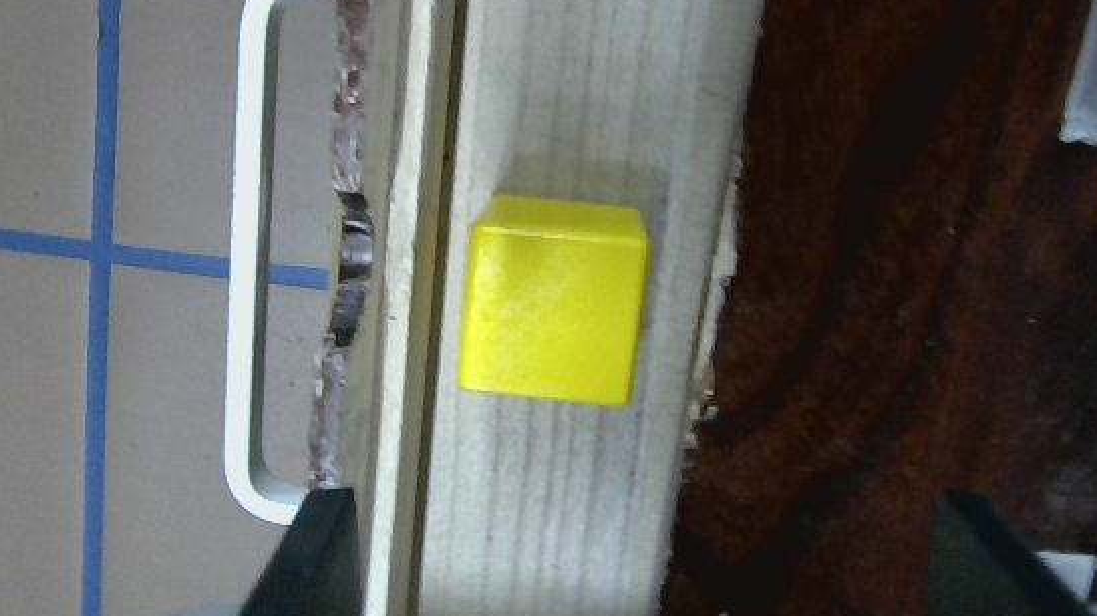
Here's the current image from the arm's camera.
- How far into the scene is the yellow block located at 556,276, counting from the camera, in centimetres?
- 25.3 cm
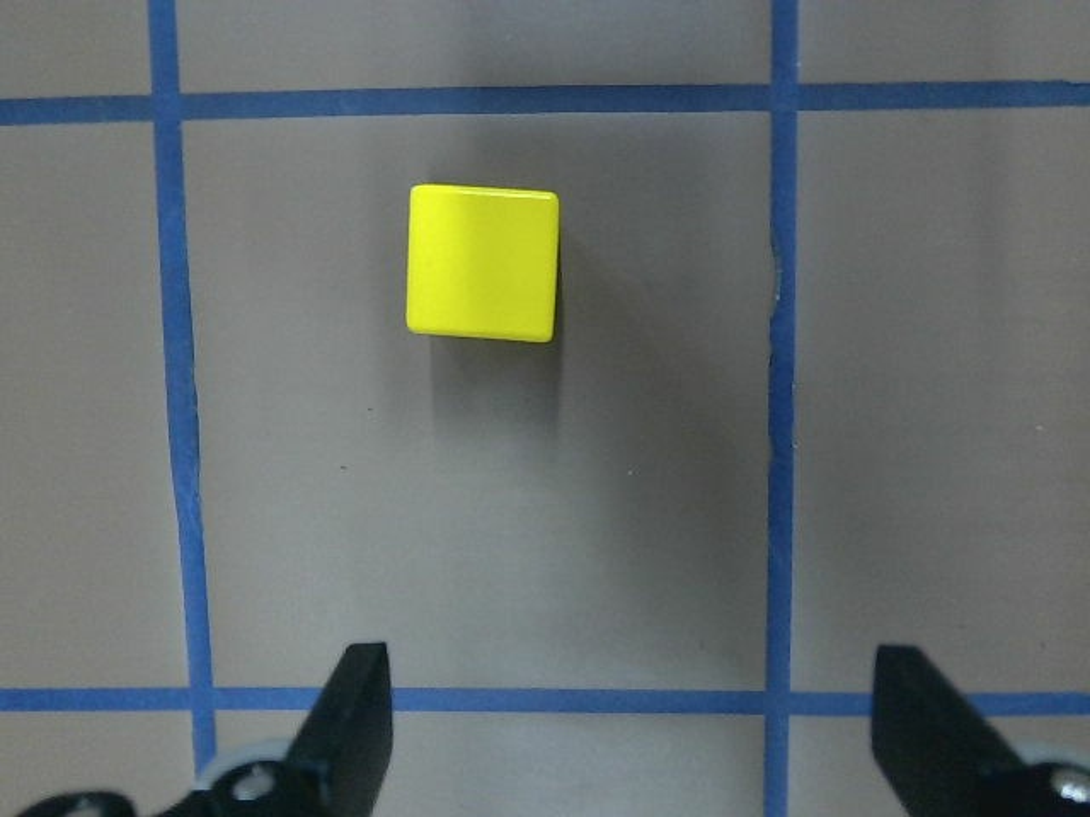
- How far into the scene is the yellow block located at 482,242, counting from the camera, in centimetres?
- 26.4 cm
